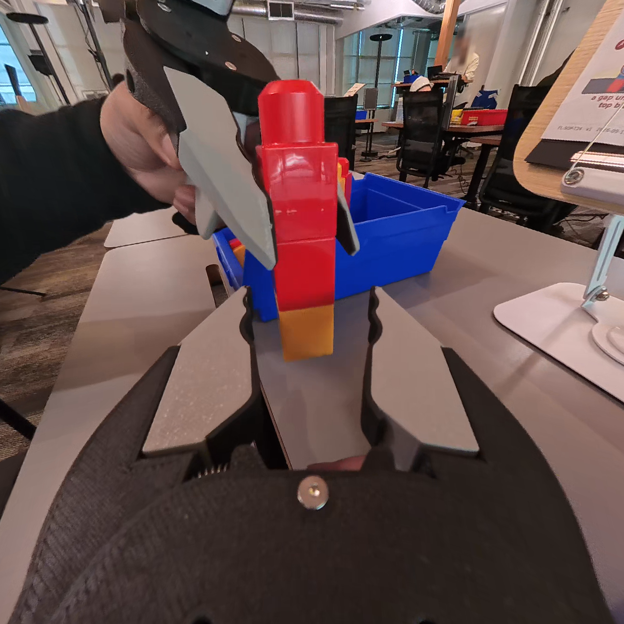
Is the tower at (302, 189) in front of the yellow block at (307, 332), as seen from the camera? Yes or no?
Yes

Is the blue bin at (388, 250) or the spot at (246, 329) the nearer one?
The spot at (246, 329)

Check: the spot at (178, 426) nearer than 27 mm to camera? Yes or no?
No

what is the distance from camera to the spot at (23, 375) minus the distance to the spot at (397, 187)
822 mm

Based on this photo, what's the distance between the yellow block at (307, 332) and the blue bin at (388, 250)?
220 mm

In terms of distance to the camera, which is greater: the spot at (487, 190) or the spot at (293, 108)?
The spot at (487, 190)

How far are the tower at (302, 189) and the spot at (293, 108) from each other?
28 mm

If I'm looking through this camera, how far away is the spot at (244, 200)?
107 mm

